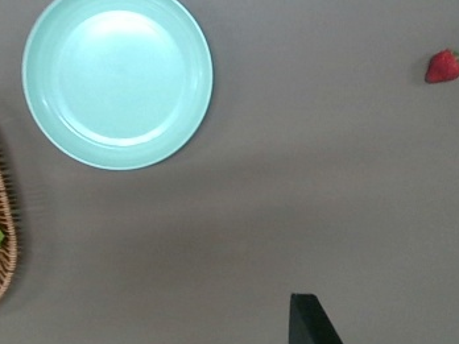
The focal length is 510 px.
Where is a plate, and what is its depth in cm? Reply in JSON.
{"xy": [119, 74], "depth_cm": 54.7}
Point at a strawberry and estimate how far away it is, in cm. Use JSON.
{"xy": [446, 66], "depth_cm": 50.6}
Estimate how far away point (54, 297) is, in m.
0.59
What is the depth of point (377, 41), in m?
0.53
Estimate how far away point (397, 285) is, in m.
0.56
